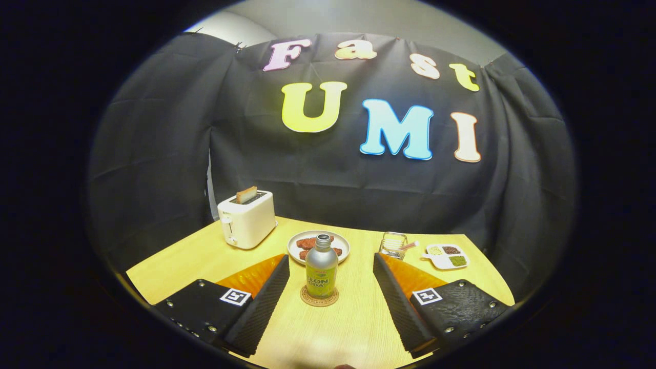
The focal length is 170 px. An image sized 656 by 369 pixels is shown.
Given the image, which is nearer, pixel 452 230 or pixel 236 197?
pixel 236 197

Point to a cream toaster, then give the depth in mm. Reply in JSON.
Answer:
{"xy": [246, 219], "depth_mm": 463}

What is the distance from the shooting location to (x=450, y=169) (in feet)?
1.99

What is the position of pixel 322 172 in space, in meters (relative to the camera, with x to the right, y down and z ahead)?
(-0.045, -0.096, 0.759)

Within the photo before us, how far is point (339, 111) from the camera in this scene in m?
0.68

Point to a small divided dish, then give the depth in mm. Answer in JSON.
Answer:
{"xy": [445, 255], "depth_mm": 418}

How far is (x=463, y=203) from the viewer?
2.005 feet

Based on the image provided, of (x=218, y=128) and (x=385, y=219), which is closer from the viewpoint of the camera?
(x=385, y=219)

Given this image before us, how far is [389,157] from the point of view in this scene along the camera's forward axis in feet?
2.20

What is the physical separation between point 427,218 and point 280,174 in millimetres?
750

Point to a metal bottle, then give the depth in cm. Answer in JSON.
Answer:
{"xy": [321, 270], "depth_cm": 25.1}

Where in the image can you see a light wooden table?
(353, 318)

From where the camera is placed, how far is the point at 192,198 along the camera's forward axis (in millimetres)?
810

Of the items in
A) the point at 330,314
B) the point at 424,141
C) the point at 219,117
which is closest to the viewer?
the point at 330,314

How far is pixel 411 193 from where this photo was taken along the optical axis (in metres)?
0.67

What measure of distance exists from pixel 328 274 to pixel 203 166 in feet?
3.64

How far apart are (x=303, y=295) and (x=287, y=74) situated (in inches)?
43.46

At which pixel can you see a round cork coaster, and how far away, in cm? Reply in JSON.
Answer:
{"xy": [319, 297], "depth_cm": 29.3}

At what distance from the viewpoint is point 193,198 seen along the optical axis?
0.82m

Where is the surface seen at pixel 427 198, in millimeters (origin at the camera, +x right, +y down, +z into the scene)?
(418, 37, 659)

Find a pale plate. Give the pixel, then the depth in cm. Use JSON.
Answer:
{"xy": [295, 253], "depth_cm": 45.2}

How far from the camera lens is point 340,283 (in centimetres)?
36.0

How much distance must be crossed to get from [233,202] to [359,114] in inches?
25.29
